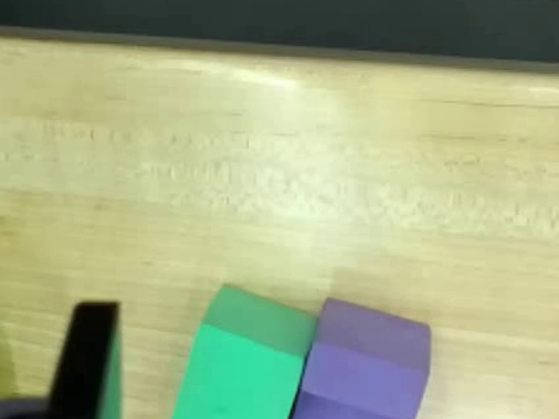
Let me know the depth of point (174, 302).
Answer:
35.1 cm
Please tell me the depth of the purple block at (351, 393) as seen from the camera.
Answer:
30.7 cm
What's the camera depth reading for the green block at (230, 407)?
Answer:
31.1 cm
